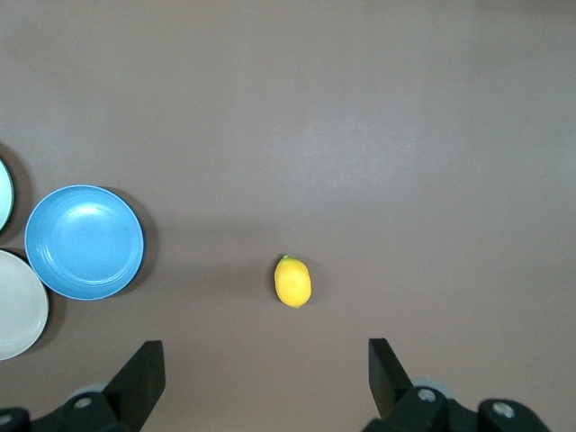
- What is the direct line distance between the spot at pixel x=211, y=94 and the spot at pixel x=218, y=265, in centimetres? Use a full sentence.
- The spot at pixel x=218, y=265 lies at a distance from the spot at pixel x=211, y=94 of about 29.7 centimetres.
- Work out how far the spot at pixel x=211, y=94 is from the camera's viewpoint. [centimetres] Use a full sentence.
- The distance between the lens and the spot at pixel x=211, y=94 is 59.5 centimetres.
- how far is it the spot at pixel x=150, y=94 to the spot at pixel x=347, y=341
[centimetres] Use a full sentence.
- A straight line from the spot at pixel x=150, y=94 to the spot at pixel x=347, y=341 would be 55.9 centimetres long.
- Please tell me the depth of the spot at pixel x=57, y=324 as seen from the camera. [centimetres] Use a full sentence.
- The spot at pixel x=57, y=324 lies at roughly 62.2 centimetres from the camera.
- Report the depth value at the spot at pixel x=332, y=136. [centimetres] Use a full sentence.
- In camera coordinates, the spot at pixel x=332, y=136 has a depth of 60.4 centimetres.
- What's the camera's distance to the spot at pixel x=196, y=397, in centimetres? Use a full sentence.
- In this image, the depth of the spot at pixel x=196, y=397 is roughly 63.9 centimetres.
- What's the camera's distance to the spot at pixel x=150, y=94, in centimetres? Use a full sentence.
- The distance between the lens and the spot at pixel x=150, y=94 is 59.3 centimetres.
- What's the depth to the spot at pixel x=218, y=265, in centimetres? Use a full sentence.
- The image puts the spot at pixel x=218, y=265 at a depth of 62.0 centimetres.
